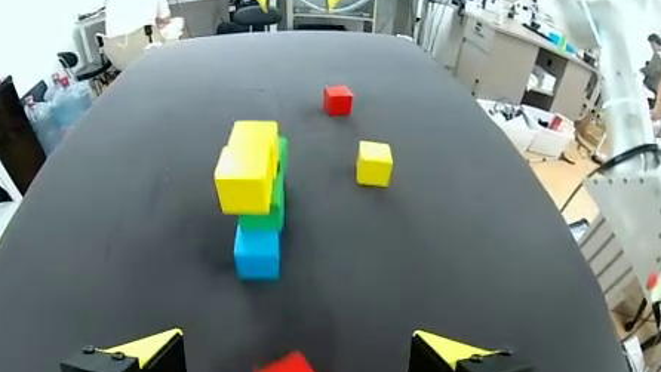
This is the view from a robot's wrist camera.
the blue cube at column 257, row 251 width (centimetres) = 3.1
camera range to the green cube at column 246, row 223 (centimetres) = 21.8
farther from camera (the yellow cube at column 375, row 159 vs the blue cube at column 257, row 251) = yellow cube
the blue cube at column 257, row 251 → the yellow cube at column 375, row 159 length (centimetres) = 14.5
